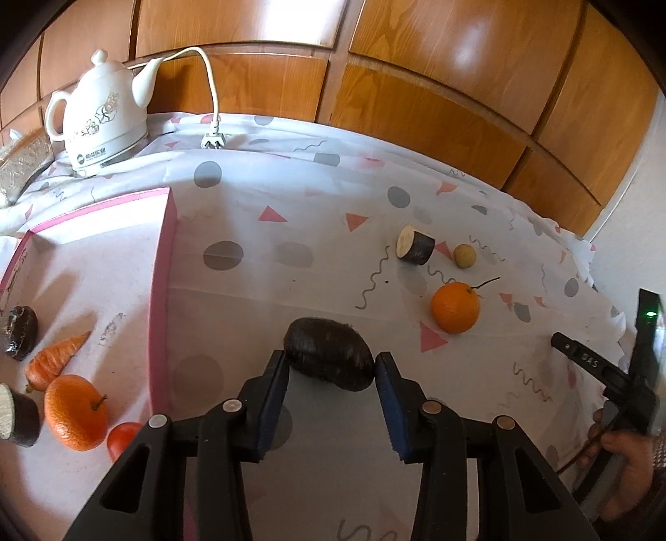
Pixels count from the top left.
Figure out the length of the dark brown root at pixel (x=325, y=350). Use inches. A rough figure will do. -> close to 2 inches
